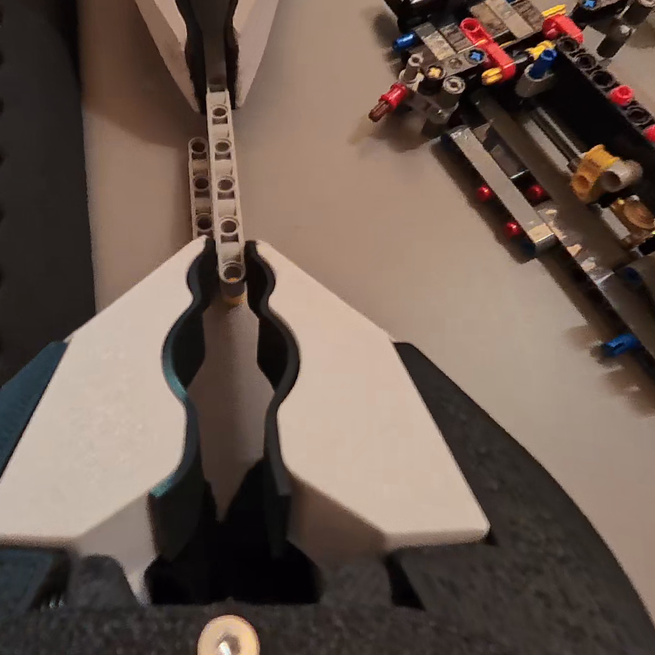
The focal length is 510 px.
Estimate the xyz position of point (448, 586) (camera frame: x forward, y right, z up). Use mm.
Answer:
(64, 13, -29)

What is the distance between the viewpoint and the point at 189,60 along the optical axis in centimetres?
15.8

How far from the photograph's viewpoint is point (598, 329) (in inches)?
7.30

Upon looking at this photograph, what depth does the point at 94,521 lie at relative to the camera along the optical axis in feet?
0.204

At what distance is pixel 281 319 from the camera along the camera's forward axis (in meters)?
0.101

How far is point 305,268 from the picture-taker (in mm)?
175

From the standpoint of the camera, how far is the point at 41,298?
0.450 ft

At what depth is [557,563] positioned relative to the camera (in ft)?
0.223

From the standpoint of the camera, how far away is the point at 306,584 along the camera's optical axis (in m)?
0.144

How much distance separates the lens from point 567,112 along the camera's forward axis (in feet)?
0.627

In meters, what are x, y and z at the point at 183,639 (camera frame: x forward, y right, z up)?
(0.050, -0.015, -0.031)
